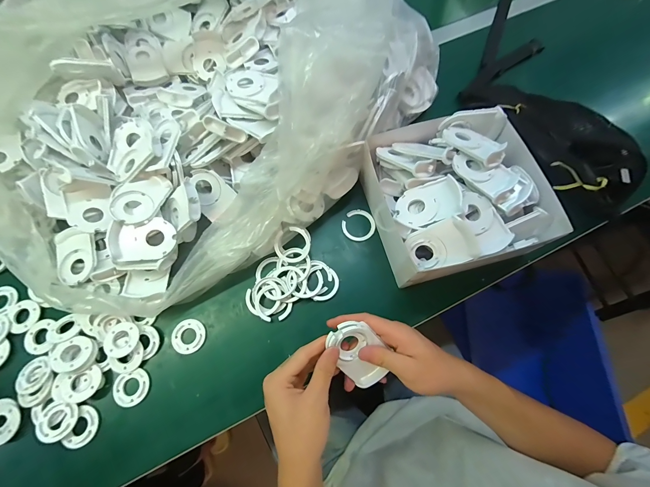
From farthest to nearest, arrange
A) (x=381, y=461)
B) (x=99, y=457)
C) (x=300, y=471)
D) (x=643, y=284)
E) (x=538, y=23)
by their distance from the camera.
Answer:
(x=643, y=284) → (x=538, y=23) → (x=381, y=461) → (x=99, y=457) → (x=300, y=471)

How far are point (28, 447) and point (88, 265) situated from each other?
0.227m

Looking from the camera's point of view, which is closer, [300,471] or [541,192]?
[300,471]

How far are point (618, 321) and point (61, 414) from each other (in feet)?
5.829

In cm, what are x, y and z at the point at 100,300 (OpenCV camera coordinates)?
(-28.6, 7.3, 36.4)

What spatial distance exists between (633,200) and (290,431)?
34.85 inches

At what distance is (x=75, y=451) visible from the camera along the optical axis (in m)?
0.345

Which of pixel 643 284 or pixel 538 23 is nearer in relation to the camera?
pixel 538 23

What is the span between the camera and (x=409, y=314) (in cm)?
40.1

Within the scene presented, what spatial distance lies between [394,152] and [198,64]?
39.3 centimetres

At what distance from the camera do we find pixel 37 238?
40.7cm

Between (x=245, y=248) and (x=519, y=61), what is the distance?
0.681 metres

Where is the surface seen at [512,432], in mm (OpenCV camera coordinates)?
(202, 204, 308)

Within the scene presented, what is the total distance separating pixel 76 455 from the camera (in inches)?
13.52

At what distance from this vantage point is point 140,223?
390mm

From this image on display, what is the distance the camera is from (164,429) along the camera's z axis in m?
0.351

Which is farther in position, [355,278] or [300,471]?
[355,278]

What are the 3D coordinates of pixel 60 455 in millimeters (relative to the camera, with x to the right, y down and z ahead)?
(-319, 256, 344)

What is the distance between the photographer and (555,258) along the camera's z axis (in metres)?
1.202

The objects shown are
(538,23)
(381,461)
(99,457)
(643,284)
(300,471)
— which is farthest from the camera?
(643,284)

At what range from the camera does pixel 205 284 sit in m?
0.386

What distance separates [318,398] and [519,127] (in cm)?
51.0

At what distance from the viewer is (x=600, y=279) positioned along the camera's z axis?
3.742 ft
